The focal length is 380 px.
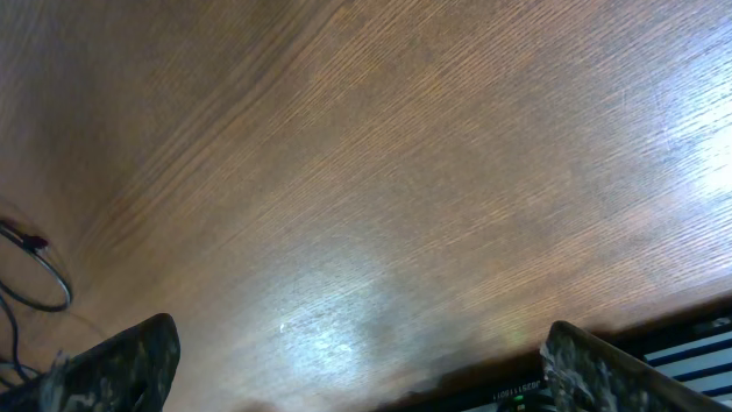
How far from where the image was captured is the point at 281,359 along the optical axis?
1.400 ft

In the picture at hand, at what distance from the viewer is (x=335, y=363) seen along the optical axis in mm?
405

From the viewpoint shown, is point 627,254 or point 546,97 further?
point 627,254

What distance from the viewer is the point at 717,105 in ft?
0.699

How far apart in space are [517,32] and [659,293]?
0.694ft

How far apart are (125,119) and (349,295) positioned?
0.261m

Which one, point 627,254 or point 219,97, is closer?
point 627,254

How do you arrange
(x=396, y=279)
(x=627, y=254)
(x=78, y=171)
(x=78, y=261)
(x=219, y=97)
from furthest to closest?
1. (x=78, y=261)
2. (x=78, y=171)
3. (x=396, y=279)
4. (x=219, y=97)
5. (x=627, y=254)

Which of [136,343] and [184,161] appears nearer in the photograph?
[136,343]

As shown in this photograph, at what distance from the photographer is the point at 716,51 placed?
20.3 cm

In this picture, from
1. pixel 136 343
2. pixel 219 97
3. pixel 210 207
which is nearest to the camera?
pixel 136 343

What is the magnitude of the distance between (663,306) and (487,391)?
159 mm

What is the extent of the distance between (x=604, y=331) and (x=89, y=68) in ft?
1.589

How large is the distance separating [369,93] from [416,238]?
0.391 feet

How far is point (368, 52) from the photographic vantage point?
0.835ft

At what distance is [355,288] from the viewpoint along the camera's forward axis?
1.145 ft

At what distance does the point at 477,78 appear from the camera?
242 mm

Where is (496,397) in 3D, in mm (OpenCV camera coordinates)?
(114, 168, 330)

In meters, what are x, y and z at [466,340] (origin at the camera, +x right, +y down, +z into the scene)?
(0.090, 0.121, 0.340)

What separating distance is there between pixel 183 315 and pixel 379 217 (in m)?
0.292

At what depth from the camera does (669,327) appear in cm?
27.9

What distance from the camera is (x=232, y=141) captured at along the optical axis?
31.7 centimetres

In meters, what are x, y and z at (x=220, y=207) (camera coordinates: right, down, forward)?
(-0.136, 0.002, 0.353)
